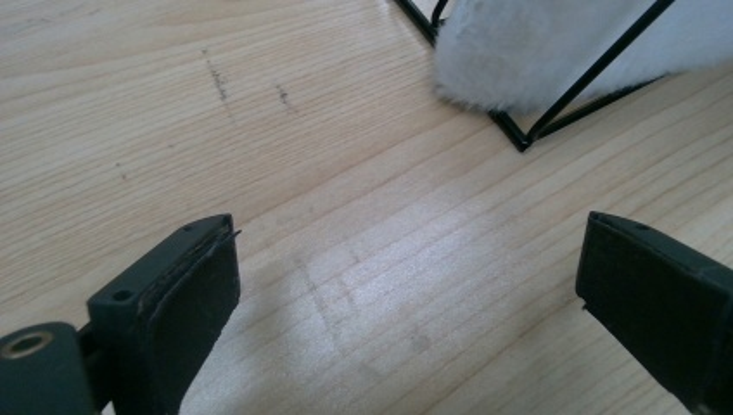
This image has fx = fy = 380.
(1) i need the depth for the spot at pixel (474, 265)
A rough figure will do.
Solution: 12 centimetres
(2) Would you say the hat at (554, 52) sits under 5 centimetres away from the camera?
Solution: no
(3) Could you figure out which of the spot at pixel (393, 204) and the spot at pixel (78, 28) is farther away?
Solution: the spot at pixel (78, 28)
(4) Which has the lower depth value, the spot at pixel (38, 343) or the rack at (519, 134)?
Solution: the spot at pixel (38, 343)
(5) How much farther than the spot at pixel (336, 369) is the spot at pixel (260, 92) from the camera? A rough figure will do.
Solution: 4 centimetres
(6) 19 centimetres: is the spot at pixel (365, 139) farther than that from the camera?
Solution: no
